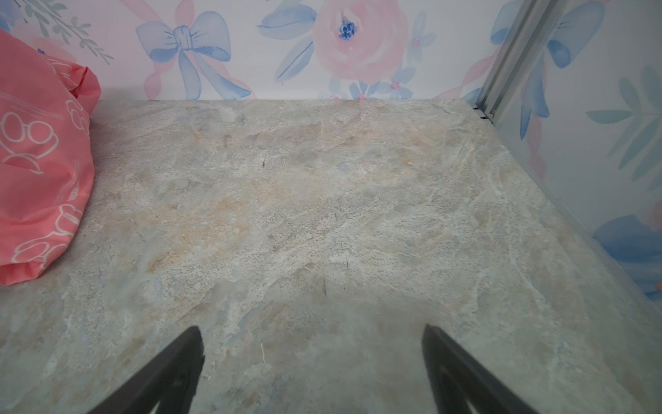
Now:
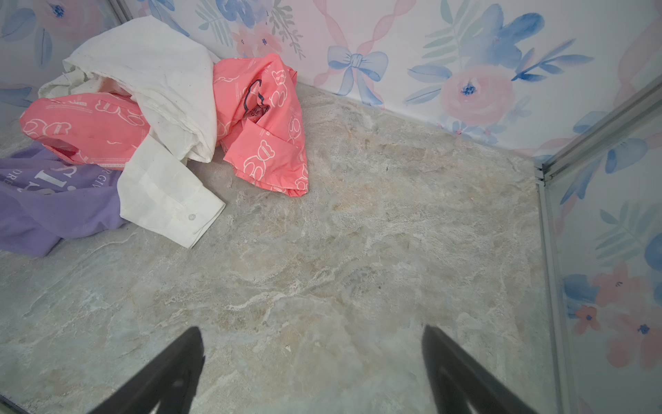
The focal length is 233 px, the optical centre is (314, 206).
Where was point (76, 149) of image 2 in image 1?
out of view
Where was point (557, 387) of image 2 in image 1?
out of view
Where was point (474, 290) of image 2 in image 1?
[492, 333]
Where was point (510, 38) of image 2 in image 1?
out of view
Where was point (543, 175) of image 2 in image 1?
[483, 113]
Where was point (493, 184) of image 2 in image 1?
[431, 137]
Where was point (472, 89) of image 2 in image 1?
[351, 27]
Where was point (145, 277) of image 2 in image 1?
out of view
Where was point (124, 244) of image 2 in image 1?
out of view
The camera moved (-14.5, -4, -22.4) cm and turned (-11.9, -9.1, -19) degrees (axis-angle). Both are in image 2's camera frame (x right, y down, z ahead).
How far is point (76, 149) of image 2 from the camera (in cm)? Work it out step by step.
In image 1: out of view, so can't triangulate
Depth: about 37.7 cm
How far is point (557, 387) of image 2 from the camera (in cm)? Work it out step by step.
In image 1: out of view, so can't triangulate
Depth: about 33.3 cm
